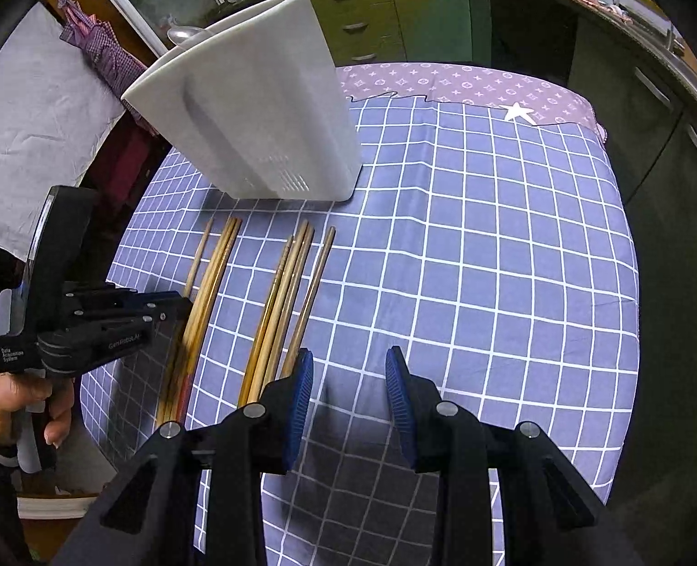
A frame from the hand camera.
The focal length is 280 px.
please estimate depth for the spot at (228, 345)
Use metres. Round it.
About 0.21 m.

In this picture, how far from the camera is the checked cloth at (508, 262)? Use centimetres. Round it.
Depth: 17 cm.

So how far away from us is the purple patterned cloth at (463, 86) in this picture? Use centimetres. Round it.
The depth is 24 cm.

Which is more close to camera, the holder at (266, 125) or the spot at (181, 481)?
The nearer one is the spot at (181, 481).

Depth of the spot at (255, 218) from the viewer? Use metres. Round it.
0.24 m, roughly.

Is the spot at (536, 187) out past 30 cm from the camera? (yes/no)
No

